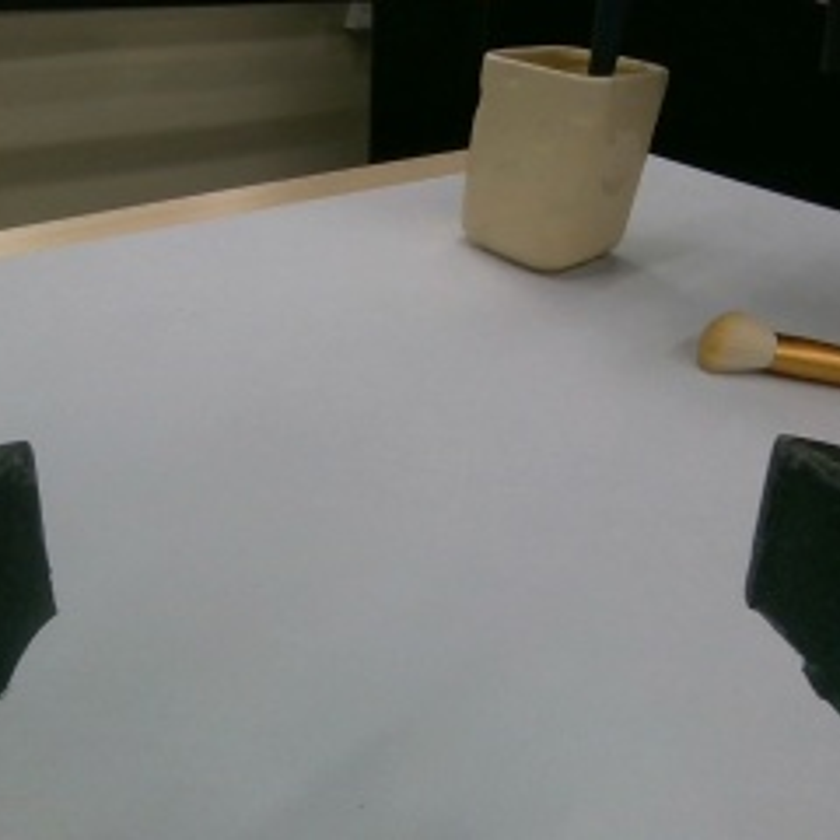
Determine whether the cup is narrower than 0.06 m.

No.

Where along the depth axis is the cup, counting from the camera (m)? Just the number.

0.403

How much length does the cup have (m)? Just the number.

0.134

